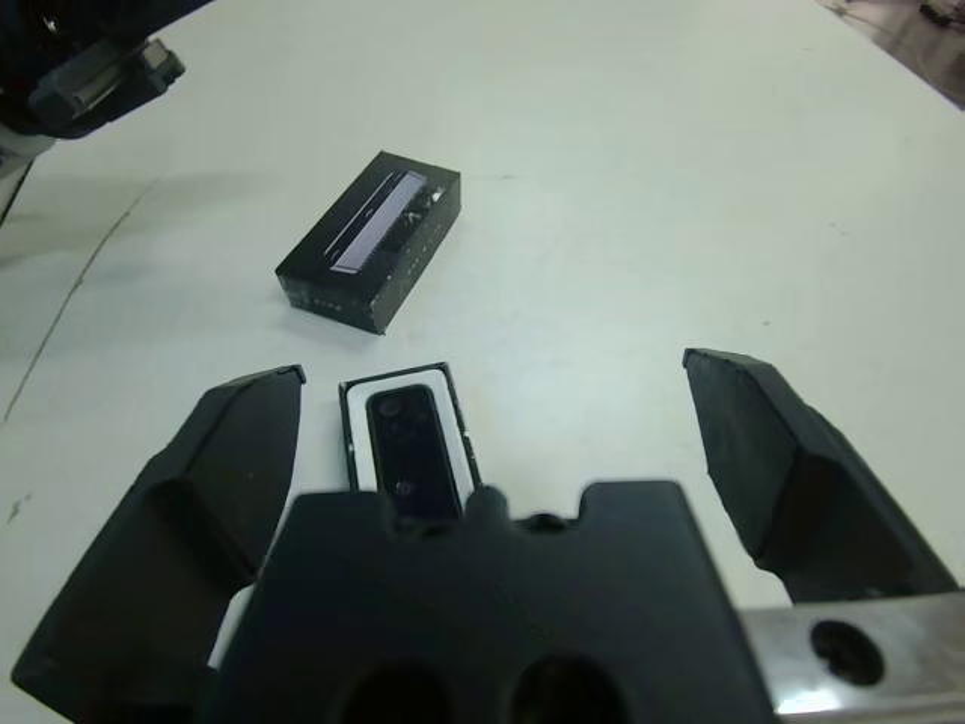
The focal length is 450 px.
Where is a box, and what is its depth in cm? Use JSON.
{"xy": [364, 257], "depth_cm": 23.0}
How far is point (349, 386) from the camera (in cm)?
19.6
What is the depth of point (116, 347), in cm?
22.1
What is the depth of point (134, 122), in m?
0.32
